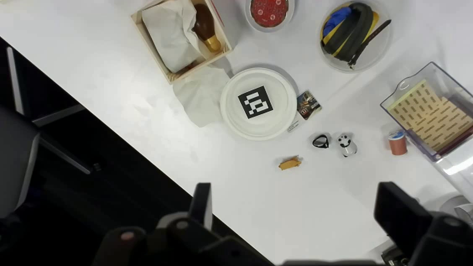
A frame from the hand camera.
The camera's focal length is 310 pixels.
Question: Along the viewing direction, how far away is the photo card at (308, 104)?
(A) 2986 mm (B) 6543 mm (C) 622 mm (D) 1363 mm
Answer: (C) 622 mm

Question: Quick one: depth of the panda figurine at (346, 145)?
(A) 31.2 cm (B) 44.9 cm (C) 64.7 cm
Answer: (C) 64.7 cm

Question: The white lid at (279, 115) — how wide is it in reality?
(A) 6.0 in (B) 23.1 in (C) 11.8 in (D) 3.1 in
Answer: (A) 6.0 in

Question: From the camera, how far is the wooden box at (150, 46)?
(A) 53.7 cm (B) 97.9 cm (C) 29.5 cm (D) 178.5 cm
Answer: (A) 53.7 cm

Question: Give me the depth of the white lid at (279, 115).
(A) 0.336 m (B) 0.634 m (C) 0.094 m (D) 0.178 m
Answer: (B) 0.634 m

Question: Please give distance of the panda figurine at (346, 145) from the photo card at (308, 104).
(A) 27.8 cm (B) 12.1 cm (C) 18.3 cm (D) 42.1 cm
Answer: (B) 12.1 cm

